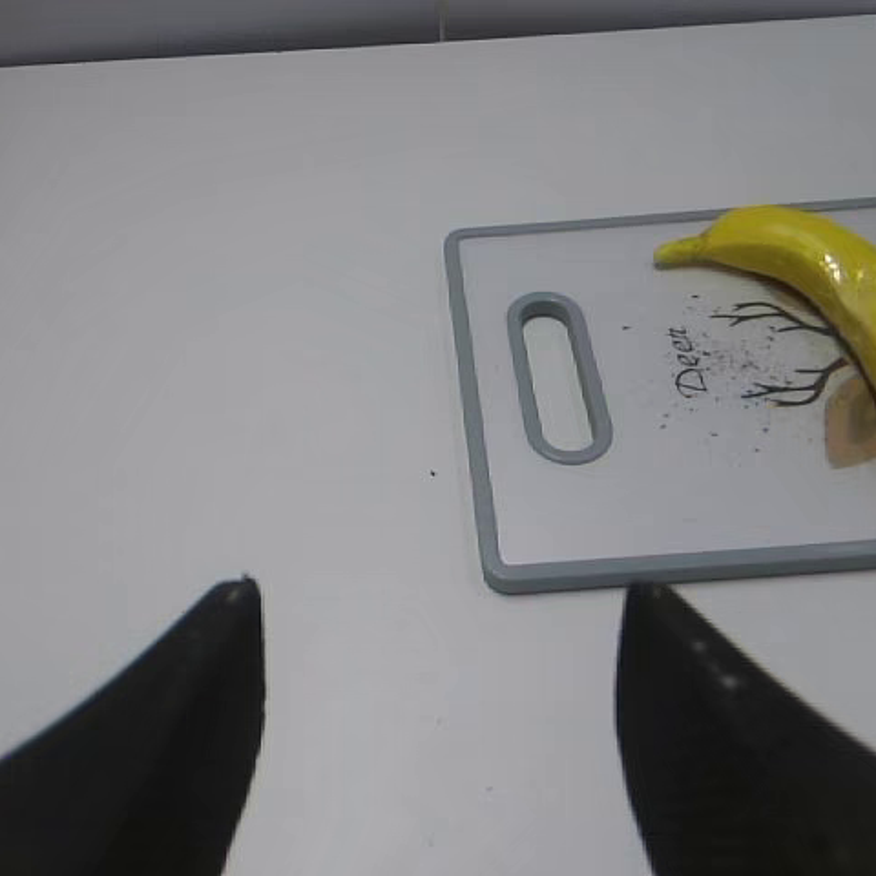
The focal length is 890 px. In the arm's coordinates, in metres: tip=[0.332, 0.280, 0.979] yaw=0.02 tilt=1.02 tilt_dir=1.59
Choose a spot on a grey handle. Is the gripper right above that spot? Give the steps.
Grey handle: pixel (535, 305)
Where the gripper would land: below the picture
Offset right in the picture ≈ 0.055 m
Offset up in the picture ≈ 0.280 m
Picture right, in the arm's axes = (cos(yaw), sin(yaw)) = (cos(0.02), sin(0.02)) = (1.000, 0.020)
Picture up, in the arm's axes = (-sin(yaw), cos(yaw)) = (-0.020, 1.000)
Move = offset right × picture right + offset up × picture up = 0.055 × (1.000, 0.020) + 0.280 × (-0.020, 1.000) = (0.049, 0.281) m
Target = tip + move = (0.332, 0.280) + (0.049, 0.281) = (0.381, 0.561) m
Distance to move = √(0.049² + 0.281²) = 0.285 m
Lined up (within 0.02 m)? 0.285 ≥ 0.02, so no
